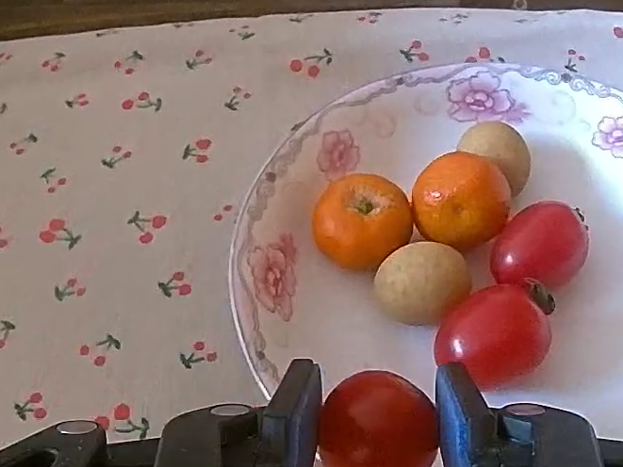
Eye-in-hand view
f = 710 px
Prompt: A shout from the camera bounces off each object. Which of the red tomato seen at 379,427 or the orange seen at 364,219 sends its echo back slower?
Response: the orange

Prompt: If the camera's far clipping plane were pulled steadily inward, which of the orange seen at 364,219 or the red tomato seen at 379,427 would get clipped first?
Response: the orange

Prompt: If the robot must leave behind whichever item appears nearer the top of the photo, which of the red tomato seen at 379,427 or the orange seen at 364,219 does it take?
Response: the red tomato

